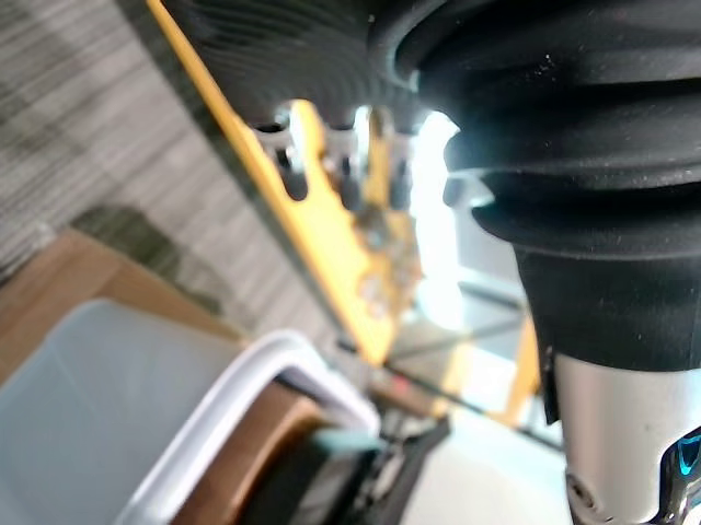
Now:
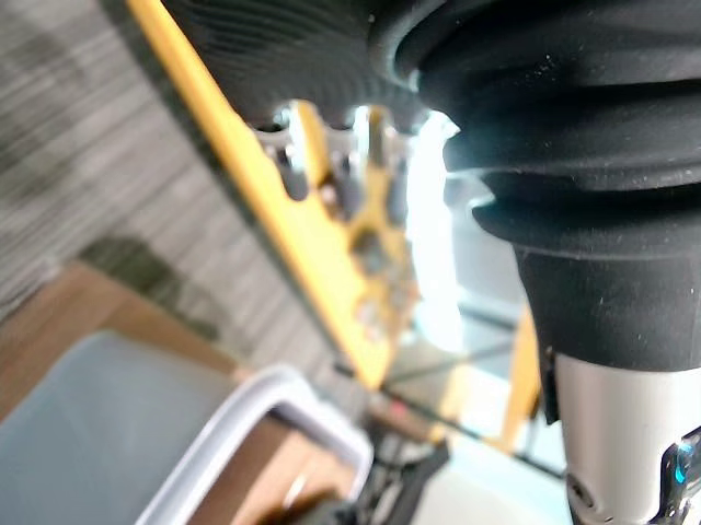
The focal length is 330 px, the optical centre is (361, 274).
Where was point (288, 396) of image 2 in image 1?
[296, 361]
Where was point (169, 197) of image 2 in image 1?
[164, 164]
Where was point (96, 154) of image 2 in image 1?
[86, 116]
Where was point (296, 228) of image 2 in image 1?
hidden
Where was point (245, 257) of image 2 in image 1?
[246, 231]
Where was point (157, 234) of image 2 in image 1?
[153, 204]
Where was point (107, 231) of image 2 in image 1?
[101, 198]
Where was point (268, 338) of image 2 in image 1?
[271, 314]
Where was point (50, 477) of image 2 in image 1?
[50, 445]
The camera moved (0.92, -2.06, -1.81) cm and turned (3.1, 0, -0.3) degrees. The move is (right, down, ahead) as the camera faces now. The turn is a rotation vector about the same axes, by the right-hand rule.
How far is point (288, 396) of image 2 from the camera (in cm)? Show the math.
Same point in image 1: (296, 361)
Lens distortion: small
Without the rotation = (296, 361) rotated by (-3.1, 0, 0.3) degrees = (294, 380)
Disparity in y = 380 - 396 = -16 px
Pixels from centre = 380 - 274 = 106 px
Depth = (focal length · move down - pixels from centre · move ahead) / disparity = (330 · (-2.06) - 106 · (-1.81)) / (-16) = (-679.8 - (-191.86)) / (-16) = -487.94 / (-16) = 30.5 cm
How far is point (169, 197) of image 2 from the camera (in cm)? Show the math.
Same point in image 1: (164, 164)
Lens distortion: small
Without the rotation = (164, 164) rotated by (-3.1, 0, 0.3) degrees = (168, 183)
Disparity in y = 183 - 197 = -14 px
Pixels from centre = 183 - 274 = -91 px
Depth = (focal length · move down - pixels from centre · move ahead) / disparity = (330 · (-2.06) - (-91) · (-1.81)) / (-14) = (-679.8 - 164.71) / (-14) = -844.51 / (-14) = 60.3 cm
